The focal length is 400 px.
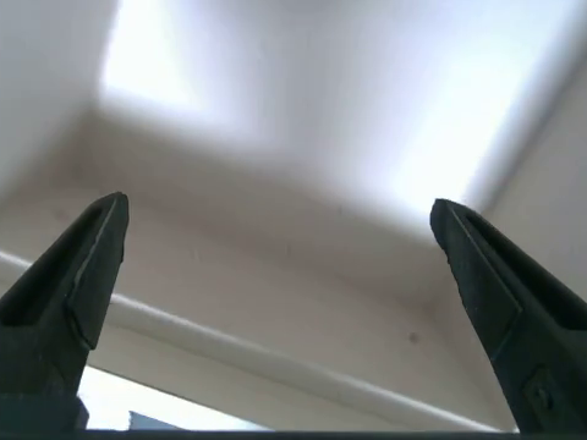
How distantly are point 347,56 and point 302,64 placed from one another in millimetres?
31

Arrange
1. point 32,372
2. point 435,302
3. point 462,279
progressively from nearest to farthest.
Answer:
point 32,372 → point 462,279 → point 435,302

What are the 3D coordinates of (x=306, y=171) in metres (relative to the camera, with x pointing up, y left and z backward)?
(0.037, -0.009, -0.310)

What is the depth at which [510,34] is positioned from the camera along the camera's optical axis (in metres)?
0.27

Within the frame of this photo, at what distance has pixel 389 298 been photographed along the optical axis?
326mm

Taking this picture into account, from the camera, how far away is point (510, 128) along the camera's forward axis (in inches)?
11.40

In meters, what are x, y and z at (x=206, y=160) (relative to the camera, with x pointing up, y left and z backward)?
(0.046, 0.068, -0.305)

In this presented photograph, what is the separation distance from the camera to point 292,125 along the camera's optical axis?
0.30 meters

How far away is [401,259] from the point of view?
0.33 m

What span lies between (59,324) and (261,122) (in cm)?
24.0

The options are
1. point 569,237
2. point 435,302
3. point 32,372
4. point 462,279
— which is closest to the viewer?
point 32,372

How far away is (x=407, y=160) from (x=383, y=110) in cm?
4.2

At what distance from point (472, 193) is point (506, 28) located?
11.1cm

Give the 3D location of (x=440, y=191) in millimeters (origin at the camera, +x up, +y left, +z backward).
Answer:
(22, -110, -315)

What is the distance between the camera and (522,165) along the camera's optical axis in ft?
0.93

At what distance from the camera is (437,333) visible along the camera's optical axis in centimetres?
29.5

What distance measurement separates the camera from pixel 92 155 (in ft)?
0.99

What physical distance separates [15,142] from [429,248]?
0.30m

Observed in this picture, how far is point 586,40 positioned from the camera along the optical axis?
265 millimetres

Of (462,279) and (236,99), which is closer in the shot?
(462,279)

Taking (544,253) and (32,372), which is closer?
(32,372)

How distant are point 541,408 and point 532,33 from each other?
264 millimetres

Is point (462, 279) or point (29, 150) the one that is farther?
point (29, 150)
